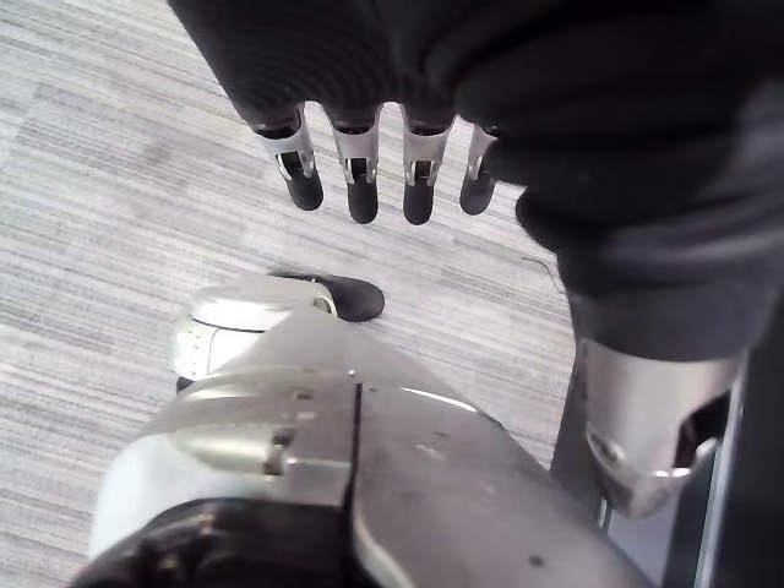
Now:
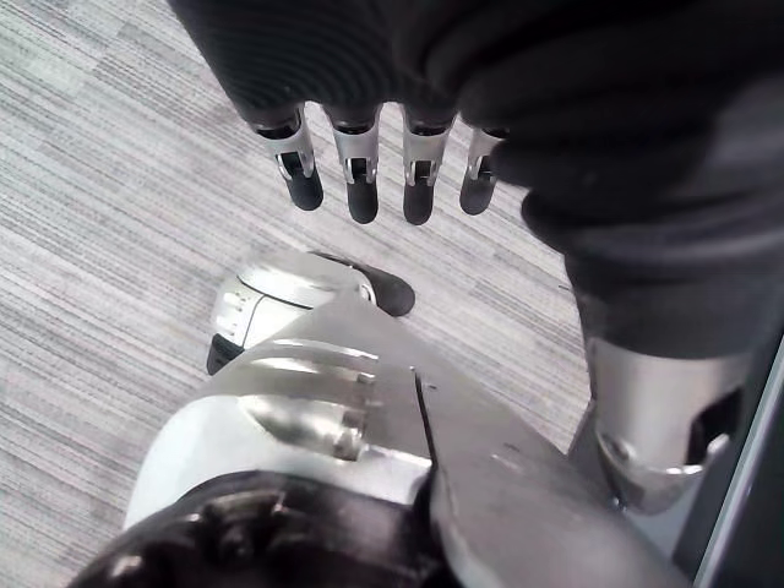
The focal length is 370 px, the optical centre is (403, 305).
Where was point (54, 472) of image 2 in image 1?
[58, 543]
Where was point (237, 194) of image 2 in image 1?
[185, 230]
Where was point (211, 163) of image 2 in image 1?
[153, 205]
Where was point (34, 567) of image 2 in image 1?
out of view
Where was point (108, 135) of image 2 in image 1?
[44, 198]
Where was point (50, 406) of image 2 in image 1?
[40, 478]
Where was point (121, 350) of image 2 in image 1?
[100, 409]
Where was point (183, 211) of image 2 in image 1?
[134, 258]
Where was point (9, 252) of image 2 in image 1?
out of view
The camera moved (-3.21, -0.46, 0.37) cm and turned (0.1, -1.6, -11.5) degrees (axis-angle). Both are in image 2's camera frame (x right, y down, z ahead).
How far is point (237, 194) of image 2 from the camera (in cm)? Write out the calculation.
In image 1: (185, 230)
Lens distortion: small
Corrected for the turn = (185, 230) rotated by (-0.1, 1.6, 11.5) degrees = (218, 192)
Parallax in x = 218 - 237 = -19 px
Pixels from centre = 218 - 403 = -185 px
Depth = (focal length * move right - pixels from centre * move ahead) / parallax = (370 * (-3.21) - (-185) * 0.37) / (-19) = (-1187.7 - (-68.45)) / (-19) = -1119.25 / (-19) = 58.9 cm
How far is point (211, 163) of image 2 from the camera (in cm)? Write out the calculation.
In image 1: (153, 205)
Lens distortion: small
Corrected for the turn = (153, 205) rotated by (-0.1, 1.6, 11.5) degrees = (192, 161)
Parallax in x = 192 - 211 = -19 px
Pixels from centre = 192 - 403 = -211 px
Depth = (focal length * move right - pixels from centre * move ahead) / parallax = (370 * (-3.21) - (-211) * 0.37) / (-19) = (-1187.7 - (-78.07)) / (-19) = -1109.63 / (-19) = 58.4 cm
